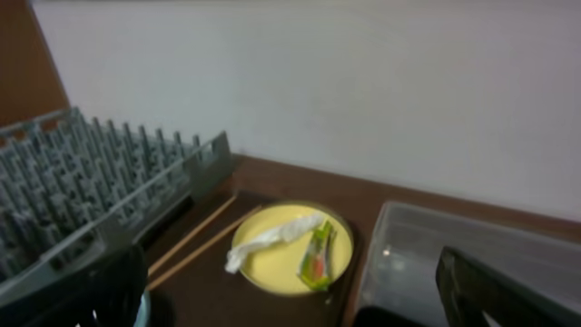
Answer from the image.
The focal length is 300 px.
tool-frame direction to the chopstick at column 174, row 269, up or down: Down
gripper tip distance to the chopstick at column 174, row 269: 40.5 centimetres
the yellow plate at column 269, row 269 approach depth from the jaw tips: 26.1 centimetres
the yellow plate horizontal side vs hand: Left
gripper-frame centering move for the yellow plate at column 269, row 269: 3.0 centimetres left / 25.6 centimetres down
